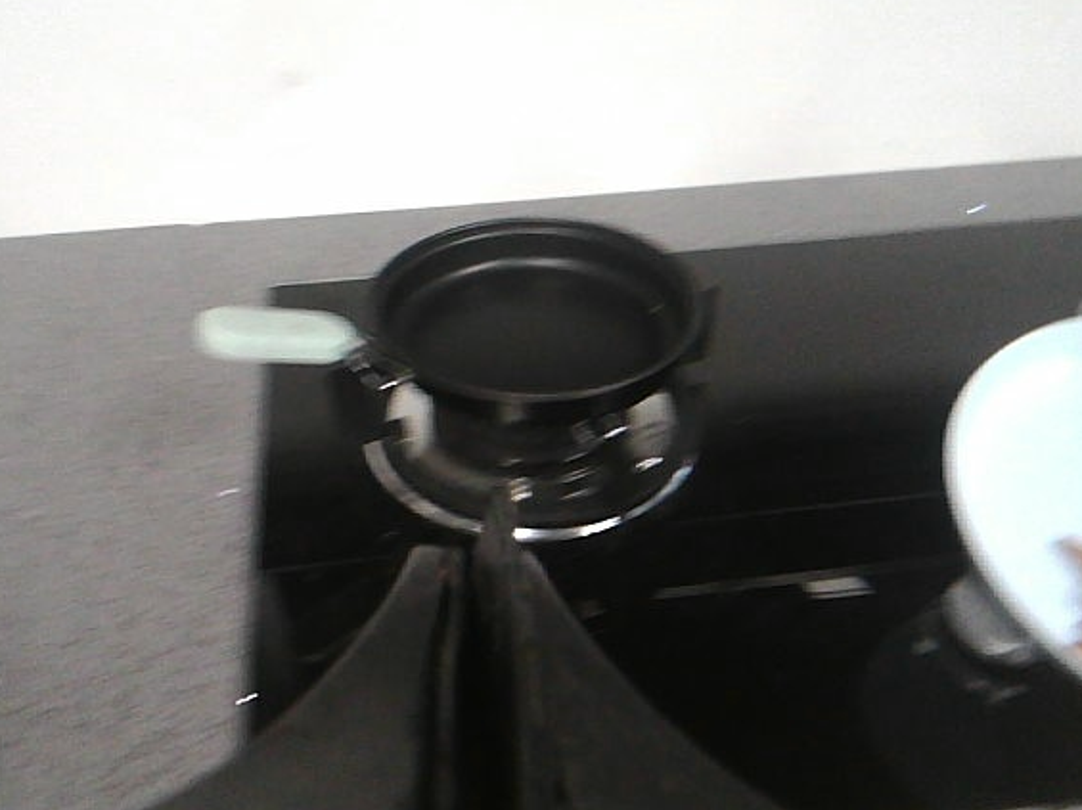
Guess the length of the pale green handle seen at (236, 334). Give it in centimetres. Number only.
6.9
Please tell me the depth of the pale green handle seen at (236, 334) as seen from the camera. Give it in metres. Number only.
0.386
